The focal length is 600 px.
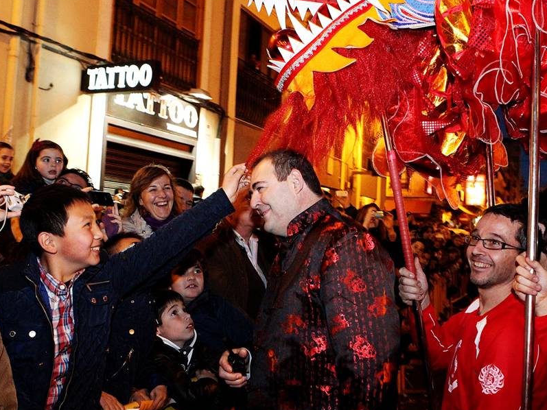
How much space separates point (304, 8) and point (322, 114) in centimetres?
44

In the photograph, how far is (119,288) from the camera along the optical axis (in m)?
2.72

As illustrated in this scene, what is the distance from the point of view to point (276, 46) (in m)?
2.43

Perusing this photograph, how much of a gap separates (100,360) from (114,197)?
19.3 feet

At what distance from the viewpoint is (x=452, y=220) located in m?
25.5

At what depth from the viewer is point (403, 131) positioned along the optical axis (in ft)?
9.54

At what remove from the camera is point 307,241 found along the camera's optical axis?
95.4 inches

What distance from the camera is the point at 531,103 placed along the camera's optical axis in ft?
7.13

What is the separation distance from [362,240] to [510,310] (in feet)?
2.50

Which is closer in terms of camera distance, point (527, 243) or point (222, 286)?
point (527, 243)

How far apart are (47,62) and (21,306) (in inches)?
263

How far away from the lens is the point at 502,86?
2.43 metres

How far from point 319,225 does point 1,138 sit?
6.36m

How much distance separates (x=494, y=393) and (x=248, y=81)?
1255cm

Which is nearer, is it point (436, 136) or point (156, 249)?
point (156, 249)

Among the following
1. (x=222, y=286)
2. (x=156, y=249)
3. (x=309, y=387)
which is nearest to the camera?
(x=309, y=387)

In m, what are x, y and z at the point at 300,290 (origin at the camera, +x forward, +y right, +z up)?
(2.32, 0.10, -0.33)

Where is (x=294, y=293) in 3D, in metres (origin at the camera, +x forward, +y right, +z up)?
(2.33, 0.08, -0.34)

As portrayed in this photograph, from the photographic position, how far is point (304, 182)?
8.46 ft

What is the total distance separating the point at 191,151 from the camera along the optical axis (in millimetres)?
12088

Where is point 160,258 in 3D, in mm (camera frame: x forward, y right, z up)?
(2667, -498, -235)

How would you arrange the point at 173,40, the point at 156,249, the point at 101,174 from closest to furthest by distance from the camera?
the point at 156,249, the point at 101,174, the point at 173,40

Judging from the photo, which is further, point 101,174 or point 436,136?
point 101,174
